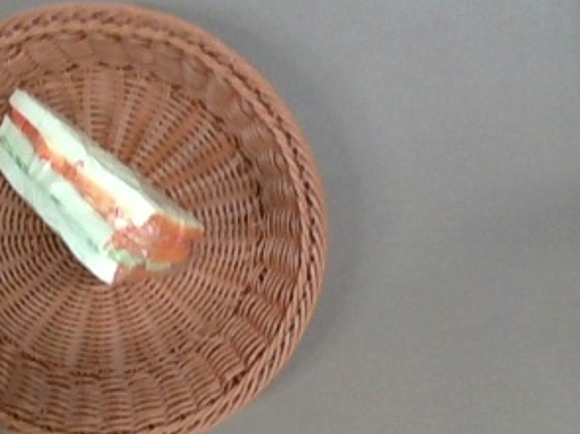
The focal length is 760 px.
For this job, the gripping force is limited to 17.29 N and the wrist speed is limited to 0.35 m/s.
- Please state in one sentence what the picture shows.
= The picture shows a wedge-shaped sandwich with pale bread and orange-red and green filling lying in a round, reddish-brown wicker basket on a grey surface.
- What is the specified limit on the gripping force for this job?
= The gripping force is limited to 17.29 N.
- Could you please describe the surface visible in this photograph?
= The surface is plain, smooth-looking and grey.
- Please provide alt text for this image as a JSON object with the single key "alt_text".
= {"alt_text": "A sandwich in a round woven basket, seen from above against a plain grey background"}
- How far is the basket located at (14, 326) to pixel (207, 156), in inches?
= 7.2
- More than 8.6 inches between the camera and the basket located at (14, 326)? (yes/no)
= Yes.
